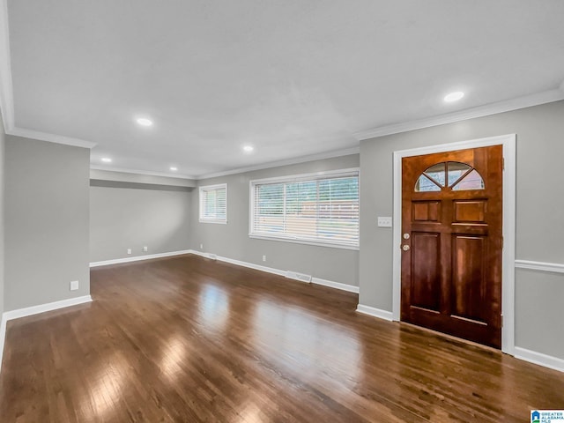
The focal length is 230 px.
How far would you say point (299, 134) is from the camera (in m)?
3.27

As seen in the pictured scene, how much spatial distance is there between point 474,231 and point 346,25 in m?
2.39

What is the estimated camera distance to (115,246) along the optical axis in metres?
6.03

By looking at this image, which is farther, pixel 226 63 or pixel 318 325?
pixel 318 325

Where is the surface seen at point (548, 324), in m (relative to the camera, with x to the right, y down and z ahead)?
(2.42, 1.03, 2.09)

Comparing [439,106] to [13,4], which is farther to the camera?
[439,106]

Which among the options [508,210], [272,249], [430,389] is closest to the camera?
[430,389]

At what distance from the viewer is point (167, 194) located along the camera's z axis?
711 centimetres

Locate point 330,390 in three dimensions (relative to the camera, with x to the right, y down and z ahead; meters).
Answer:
(0.38, 1.39, 1.78)

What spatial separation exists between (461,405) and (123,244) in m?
7.16

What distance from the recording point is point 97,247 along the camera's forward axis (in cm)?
576

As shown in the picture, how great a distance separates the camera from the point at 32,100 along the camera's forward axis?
2.23m

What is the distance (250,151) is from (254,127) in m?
1.20

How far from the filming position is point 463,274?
2500 mm

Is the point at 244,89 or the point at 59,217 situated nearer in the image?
the point at 244,89

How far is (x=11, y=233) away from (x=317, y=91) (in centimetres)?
418

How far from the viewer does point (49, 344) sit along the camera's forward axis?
2.43m

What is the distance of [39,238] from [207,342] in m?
2.84

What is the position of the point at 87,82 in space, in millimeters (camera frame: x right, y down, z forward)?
(-1613, -1071, 1912)

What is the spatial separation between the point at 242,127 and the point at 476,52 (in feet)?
7.56

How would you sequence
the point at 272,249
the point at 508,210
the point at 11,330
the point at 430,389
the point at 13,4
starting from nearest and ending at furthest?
the point at 13,4
the point at 430,389
the point at 508,210
the point at 11,330
the point at 272,249

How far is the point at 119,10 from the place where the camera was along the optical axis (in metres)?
1.22

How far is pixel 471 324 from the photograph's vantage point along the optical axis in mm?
2455
